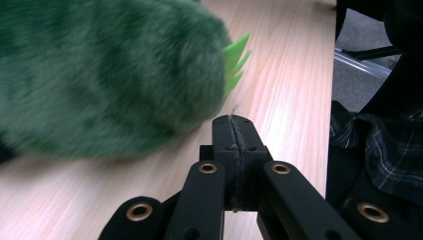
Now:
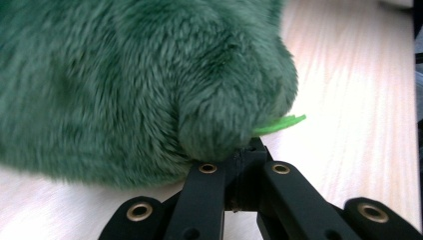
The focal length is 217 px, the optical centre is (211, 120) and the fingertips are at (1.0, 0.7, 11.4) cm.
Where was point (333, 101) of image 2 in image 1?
[263, 88]
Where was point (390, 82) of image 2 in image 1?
[312, 70]
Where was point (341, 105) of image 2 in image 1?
[269, 91]
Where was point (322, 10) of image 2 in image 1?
[259, 10]
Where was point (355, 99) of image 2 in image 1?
[282, 85]
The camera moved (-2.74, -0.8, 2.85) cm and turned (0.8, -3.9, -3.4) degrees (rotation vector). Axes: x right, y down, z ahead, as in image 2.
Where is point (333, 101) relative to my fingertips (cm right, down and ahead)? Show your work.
Match in image 1: (263, 88)
Lens distortion: small
Without the rotation = (263, 88) rotated by (-0.8, 3.9, 3.4) degrees = (281, 94)
Disparity in x = 281 − 333 = -52 px
Pixels from centre = 281 − 211 = 70 px
Depth = (focal length × move right − pixels from centre × move ahead) / disparity = (217 × (-2.74) − 70 × 2.85) / (-52) = (-594.58 − 199.5) / (-52) = -794.08 / (-52) = 15.3 cm
Right of the camera = (x − centre x) × depth / focal length = (333 − 211) × 15.3 / 217 = 8.6 cm
Down from the camera = (y − centre y) × depth / focal length = (101 − 120) × 15.3 / 217 = -1.3 cm
From the fingertips = (right, down, depth) − fingertips = (8.6, -1.3, 15.3) − (1.0, 0.7, 11.4) = (7.6, -2.0, 3.9) cm
Between the fingers? no
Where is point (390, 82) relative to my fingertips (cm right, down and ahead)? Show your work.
Match in image 1: (312, 70)
Lens distortion: small
Without the rotation = (312, 70) rotated by (-0.8, 3.9, 3.4) degrees = (333, 78)
Disparity in x = 333 − 390 = -57 px
Pixels from centre = 333 − 211 = 122 px
Depth = (focal length × move right − pixels from centre × move ahead) / disparity = (217 × (-2.74) − 122 × 2.85) / (-57) = (-594.58 − 347.7) / (-57) = -942.28 / (-57) = 16.5 cm
Right of the camera = (x − centre x) × depth / focal length = (390 − 211) × 16.5 / 217 = 13.6 cm
Down from the camera = (y − centre y) × depth / focal length = (82 − 120) × 16.5 / 217 = -2.9 cm
From the fingertips = (right, down, depth) − fingertips = (13.6, -2.9, 16.5) − (1.0, 0.7, 11.4) = (12.6, -3.6, 5.1) cm
Between the fingers? no
